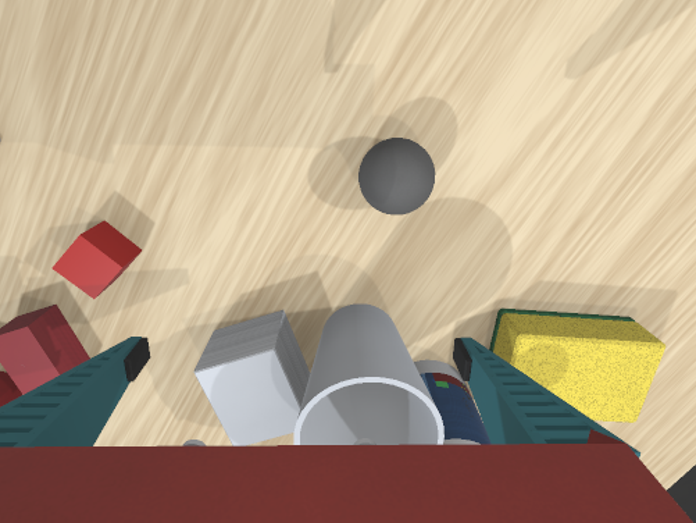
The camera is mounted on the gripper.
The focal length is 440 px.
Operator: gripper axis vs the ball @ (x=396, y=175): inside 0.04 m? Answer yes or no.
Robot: No.
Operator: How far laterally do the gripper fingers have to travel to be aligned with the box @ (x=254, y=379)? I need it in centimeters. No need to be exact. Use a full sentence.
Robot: For the fingers to line up with the box @ (x=254, y=379), the hand should shift 4 cm left.
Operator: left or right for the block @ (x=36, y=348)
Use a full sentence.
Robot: The lateral correction needed for the block @ (x=36, y=348) is to the left.
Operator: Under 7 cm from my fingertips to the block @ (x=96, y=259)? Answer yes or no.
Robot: No.
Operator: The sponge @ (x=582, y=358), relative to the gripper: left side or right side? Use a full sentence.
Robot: Relative to the gripper, the sponge @ (x=582, y=358) is on the right.
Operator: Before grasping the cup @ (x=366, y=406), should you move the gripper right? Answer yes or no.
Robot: Yes.
